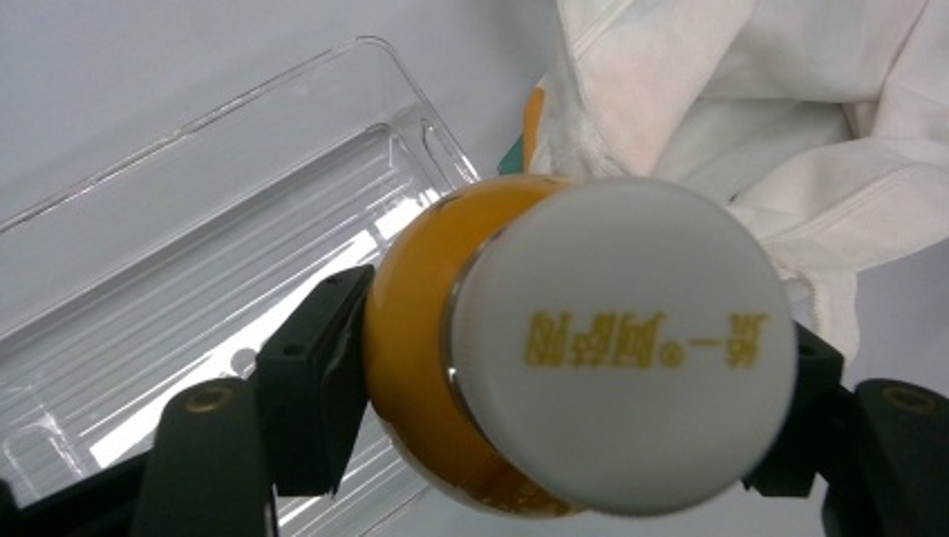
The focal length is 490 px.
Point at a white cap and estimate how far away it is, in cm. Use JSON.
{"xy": [623, 356], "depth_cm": 5.0}
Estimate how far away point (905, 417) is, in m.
0.063
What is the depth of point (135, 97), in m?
0.248
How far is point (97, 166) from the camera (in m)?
0.241
